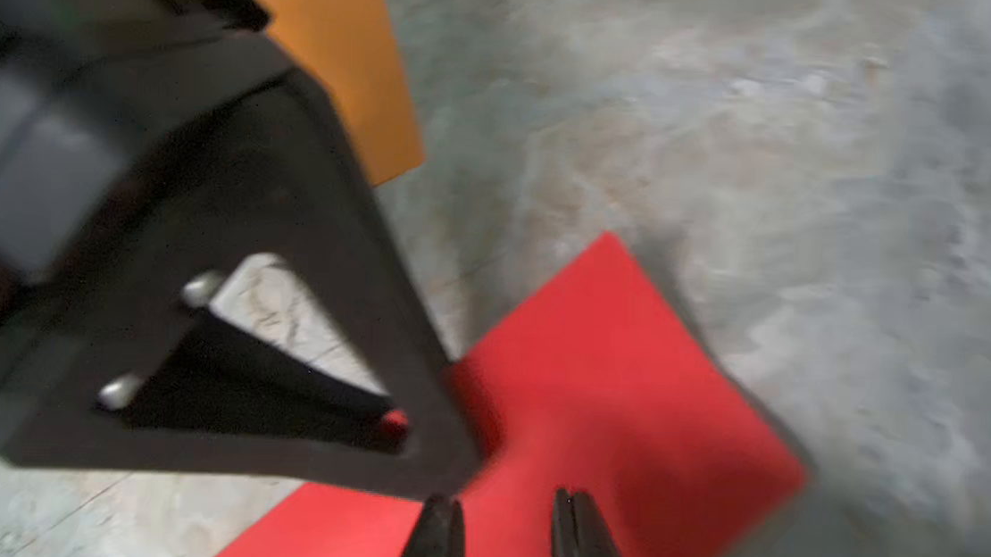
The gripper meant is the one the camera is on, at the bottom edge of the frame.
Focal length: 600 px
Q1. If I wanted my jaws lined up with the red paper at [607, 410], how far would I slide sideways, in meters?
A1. About 0.022 meters right, I think.

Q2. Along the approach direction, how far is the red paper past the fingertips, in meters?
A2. It's 0.031 meters.

